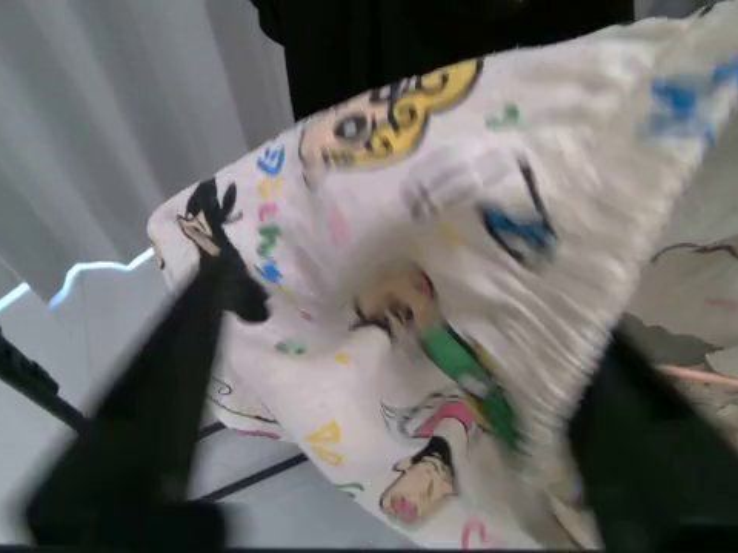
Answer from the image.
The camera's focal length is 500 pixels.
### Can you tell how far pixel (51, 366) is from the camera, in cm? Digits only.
118.0

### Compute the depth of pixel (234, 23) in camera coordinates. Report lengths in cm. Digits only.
100.5

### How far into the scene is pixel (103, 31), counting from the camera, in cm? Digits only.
91.5

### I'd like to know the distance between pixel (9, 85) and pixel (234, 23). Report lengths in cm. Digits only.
45.6

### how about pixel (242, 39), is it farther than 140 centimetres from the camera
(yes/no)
No

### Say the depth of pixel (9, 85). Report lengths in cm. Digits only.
91.2

